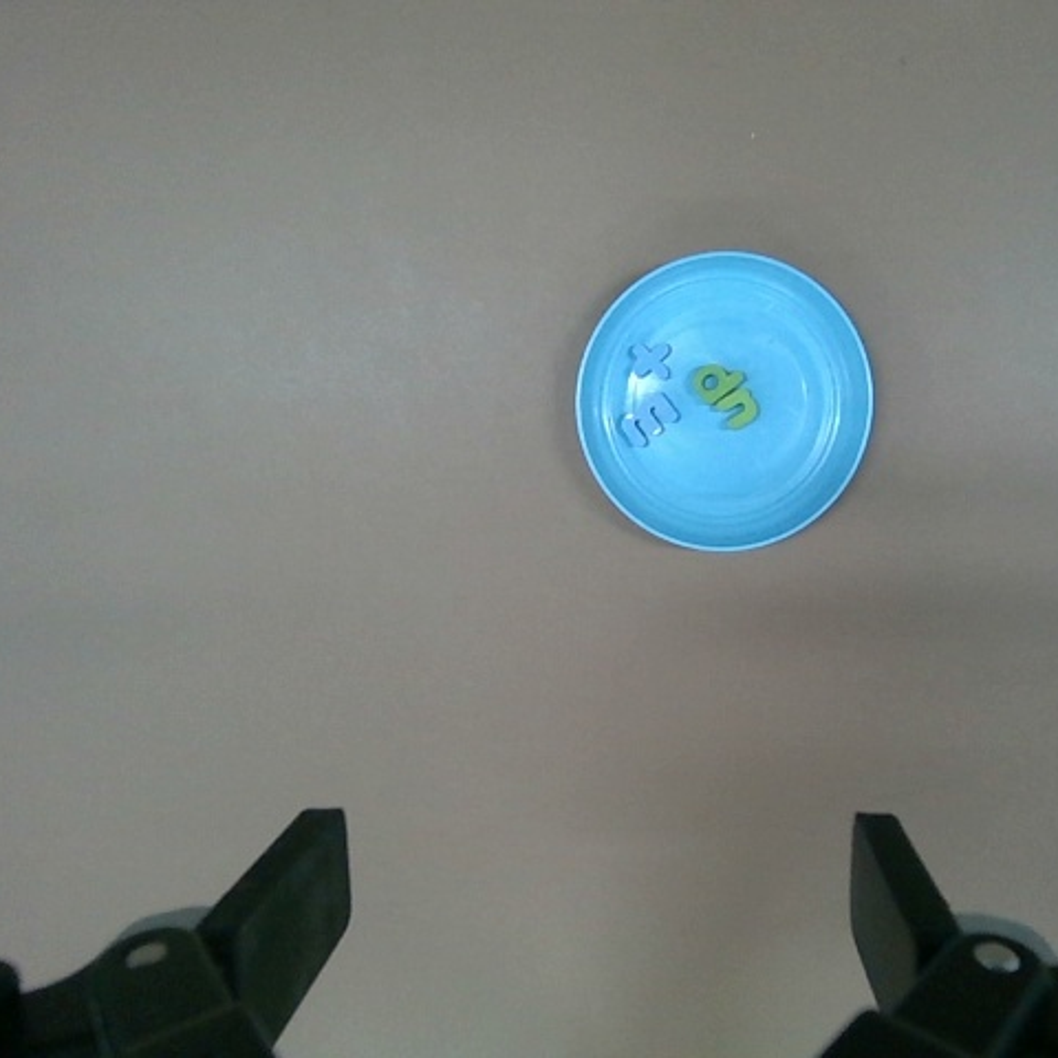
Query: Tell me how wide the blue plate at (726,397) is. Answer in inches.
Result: 7.9 inches
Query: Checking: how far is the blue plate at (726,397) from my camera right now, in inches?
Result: 23.3 inches
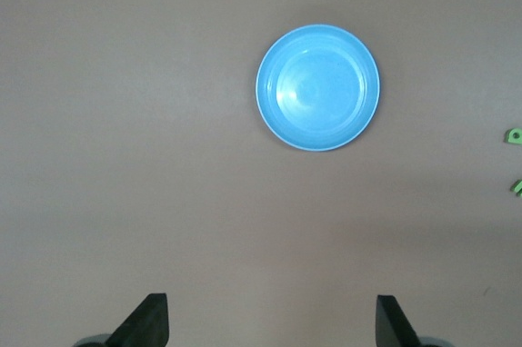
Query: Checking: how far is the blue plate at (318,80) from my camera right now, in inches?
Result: 22.9 inches
